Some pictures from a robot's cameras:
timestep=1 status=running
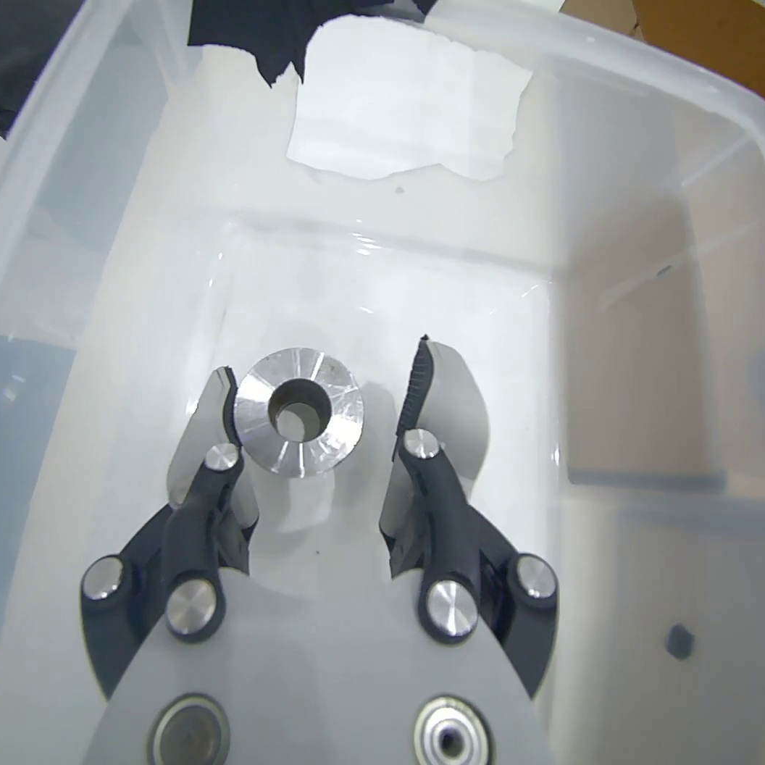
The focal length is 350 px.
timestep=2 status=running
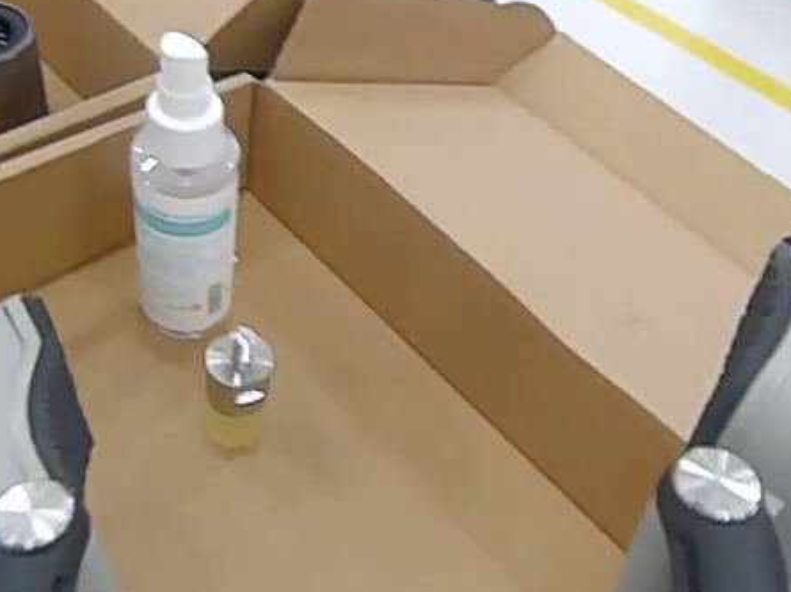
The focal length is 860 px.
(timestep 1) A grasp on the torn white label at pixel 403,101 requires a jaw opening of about 4.7 centimetres.
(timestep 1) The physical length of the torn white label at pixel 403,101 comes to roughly 7.1 centimetres.
